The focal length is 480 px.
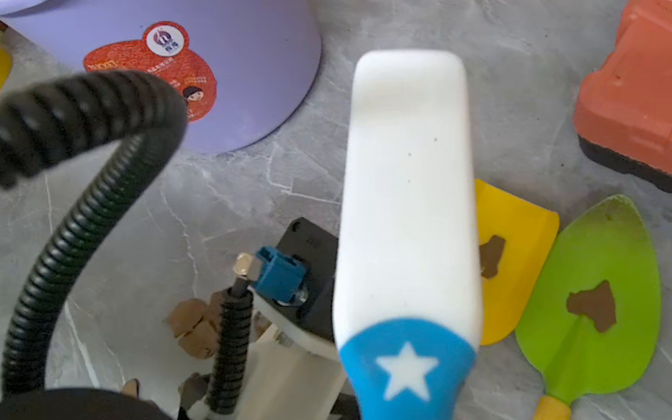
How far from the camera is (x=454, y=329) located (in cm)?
10.1

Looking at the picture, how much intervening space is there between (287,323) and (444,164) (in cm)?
7.6

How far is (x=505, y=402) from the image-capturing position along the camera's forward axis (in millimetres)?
254

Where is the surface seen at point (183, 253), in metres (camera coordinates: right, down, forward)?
(-0.116, 0.033, 0.396)

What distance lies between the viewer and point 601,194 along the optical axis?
0.925 ft

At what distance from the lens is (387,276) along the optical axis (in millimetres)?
110

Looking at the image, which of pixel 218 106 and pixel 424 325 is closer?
pixel 424 325

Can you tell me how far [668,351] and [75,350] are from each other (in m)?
0.409

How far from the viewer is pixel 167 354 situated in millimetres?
360

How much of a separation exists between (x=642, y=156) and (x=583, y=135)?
34mm

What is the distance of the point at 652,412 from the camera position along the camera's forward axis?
0.731ft

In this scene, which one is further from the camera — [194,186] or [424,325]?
[194,186]

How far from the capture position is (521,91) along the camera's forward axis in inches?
13.20

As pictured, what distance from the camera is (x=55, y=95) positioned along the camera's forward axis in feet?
0.230

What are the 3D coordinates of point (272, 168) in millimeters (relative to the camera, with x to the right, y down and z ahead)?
(-47, -30, 398)

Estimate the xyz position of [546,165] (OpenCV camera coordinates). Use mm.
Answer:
(139, -27, 305)

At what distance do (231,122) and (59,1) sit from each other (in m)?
0.132

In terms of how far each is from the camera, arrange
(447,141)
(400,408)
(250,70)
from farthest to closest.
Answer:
1. (250,70)
2. (447,141)
3. (400,408)

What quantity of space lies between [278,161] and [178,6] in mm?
132

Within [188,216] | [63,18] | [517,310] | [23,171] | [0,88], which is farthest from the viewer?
[0,88]

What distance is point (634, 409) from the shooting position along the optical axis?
227mm

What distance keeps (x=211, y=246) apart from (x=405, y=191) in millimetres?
291
